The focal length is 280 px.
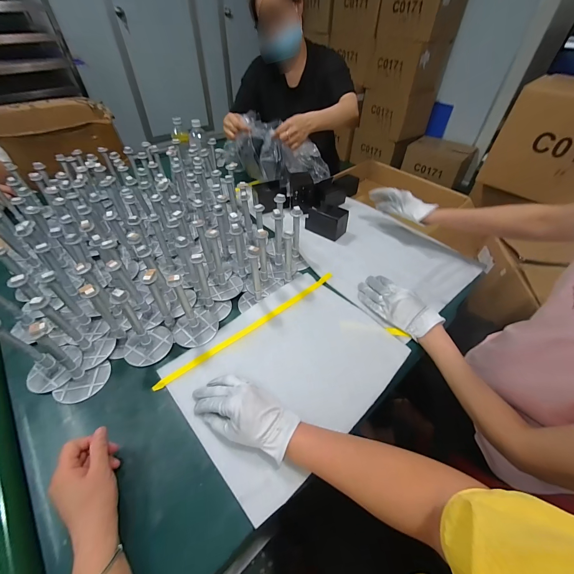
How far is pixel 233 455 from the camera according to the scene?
423mm

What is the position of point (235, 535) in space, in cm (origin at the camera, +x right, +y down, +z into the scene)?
(-6.9, 33.2, 36.8)

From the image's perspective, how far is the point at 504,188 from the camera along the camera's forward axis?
115.2 cm

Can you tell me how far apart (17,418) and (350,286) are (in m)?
0.695

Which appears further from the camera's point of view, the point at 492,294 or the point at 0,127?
the point at 0,127

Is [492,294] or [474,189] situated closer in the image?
[492,294]

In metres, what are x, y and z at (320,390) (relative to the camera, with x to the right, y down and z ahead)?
(0.064, 0.198, 0.530)

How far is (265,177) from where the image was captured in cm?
97.0

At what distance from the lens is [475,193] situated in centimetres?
127.0

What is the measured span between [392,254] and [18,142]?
1570mm

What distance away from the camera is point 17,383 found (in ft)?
1.724

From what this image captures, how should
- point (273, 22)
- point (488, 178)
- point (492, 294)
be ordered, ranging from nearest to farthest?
1. point (492, 294)
2. point (273, 22)
3. point (488, 178)

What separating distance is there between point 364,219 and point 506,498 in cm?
74.2

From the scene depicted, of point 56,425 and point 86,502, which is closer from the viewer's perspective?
point 86,502

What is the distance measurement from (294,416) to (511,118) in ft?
4.454

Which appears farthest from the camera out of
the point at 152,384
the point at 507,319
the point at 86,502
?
the point at 507,319

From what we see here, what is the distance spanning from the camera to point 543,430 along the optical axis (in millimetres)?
362

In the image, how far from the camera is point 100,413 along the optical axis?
1.578 feet

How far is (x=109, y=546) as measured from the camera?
1.092 ft

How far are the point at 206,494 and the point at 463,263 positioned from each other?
0.775 m

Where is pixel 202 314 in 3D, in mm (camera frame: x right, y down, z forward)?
(-187, 60, 615)

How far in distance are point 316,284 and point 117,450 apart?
19.58 inches

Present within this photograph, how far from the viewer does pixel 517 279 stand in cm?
81.9
